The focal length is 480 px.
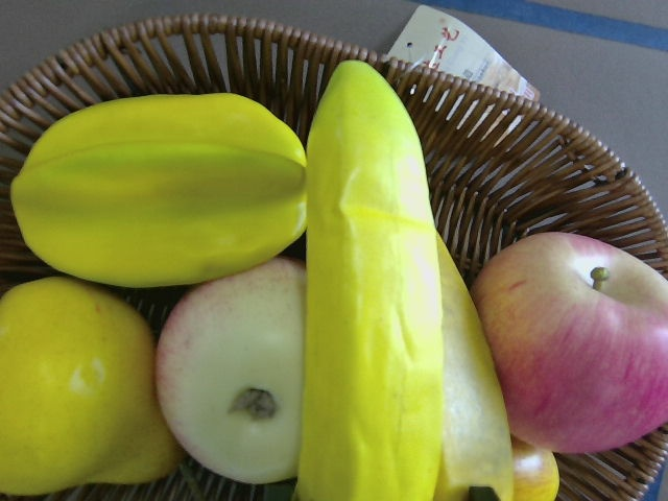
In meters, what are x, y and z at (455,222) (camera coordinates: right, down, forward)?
(0.057, -0.012, 0.228)

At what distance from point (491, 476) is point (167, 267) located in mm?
117

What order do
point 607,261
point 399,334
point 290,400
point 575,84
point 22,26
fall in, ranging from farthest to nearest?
1. point 575,84
2. point 22,26
3. point 607,261
4. point 290,400
5. point 399,334

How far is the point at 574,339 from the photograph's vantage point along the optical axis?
15.6 centimetres

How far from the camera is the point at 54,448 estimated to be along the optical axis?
150 mm

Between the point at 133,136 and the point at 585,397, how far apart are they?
0.171 m

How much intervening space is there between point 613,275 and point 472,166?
73 millimetres

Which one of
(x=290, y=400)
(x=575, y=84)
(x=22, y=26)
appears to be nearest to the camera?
(x=290, y=400)

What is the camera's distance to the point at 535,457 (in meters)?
0.180

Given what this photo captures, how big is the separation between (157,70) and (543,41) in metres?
0.175

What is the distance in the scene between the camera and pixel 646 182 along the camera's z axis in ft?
0.793

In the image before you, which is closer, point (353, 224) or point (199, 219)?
point (353, 224)

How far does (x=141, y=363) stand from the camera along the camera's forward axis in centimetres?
16.3

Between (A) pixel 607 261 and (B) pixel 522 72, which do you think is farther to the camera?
(B) pixel 522 72

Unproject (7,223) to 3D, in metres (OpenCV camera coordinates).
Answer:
(-0.130, -0.010, 0.190)

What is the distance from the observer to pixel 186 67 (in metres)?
0.187

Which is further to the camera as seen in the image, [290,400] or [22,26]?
[22,26]

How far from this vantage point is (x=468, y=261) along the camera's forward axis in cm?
23.0

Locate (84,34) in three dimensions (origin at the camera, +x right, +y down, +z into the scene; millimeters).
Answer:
(-109, -93, 209)

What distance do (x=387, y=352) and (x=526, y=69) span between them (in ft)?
0.575

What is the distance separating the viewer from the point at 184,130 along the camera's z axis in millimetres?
163

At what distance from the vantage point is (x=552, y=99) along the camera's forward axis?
0.232 meters

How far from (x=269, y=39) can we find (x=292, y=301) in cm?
9.5
